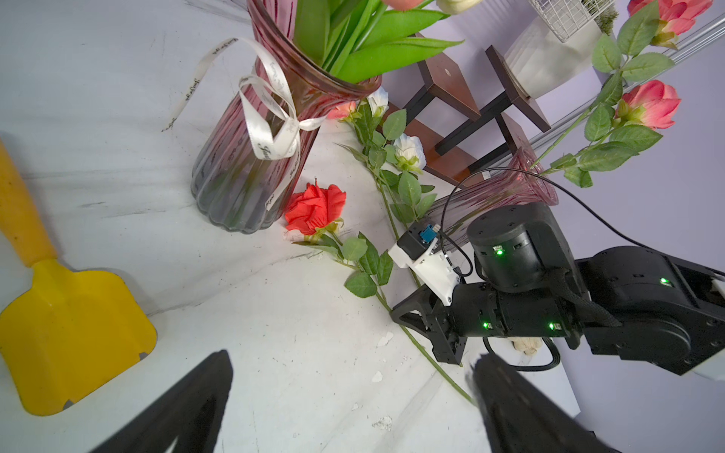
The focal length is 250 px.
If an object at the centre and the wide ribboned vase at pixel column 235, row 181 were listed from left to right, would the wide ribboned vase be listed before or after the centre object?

Before

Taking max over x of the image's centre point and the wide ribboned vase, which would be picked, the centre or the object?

The centre

